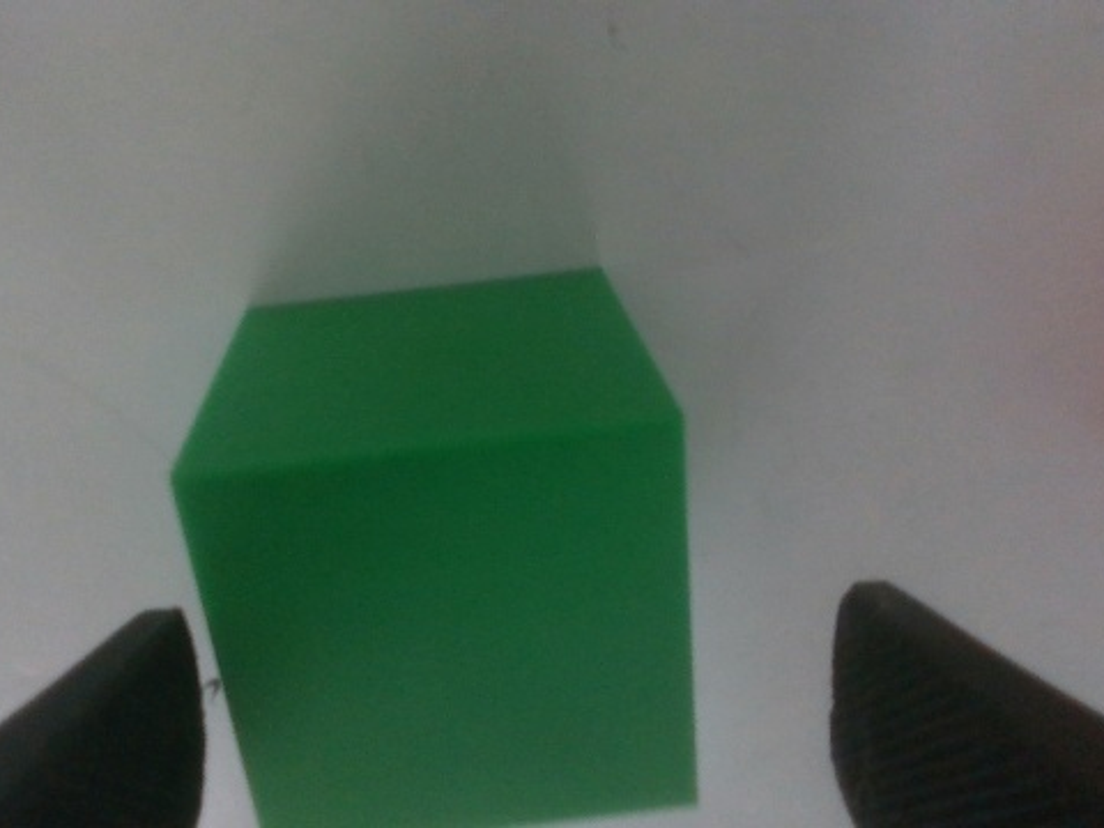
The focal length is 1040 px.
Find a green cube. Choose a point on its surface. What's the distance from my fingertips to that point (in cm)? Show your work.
Where the fingertips would meet: at (524, 684), depth ≈ 11.9 cm
Green cube: at (431, 468), depth ≈ 9.9 cm
Ahead = object depth − fingertip depth = 9.9 − 11.9 = -2.0 cm
Right of the fingertips ≈ -1.0 cm
Down from the fingertips ≈ -2.6 cm
Distance = √(ahead² + right² + down²) = √((-2.0)² + (-1.0)² + (-2.6)²) = 3.4 cm
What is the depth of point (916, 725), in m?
0.099
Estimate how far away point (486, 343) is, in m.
0.123
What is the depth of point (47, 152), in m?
0.130
